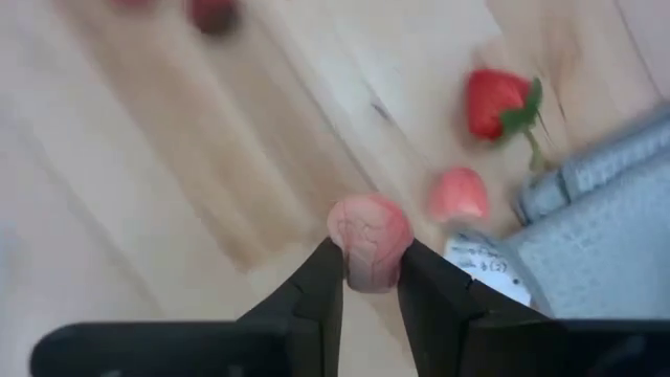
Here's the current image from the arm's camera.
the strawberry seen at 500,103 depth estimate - 15.8 cm
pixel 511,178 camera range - 17.5 cm
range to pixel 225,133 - 16.8 cm
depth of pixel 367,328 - 17.5 cm
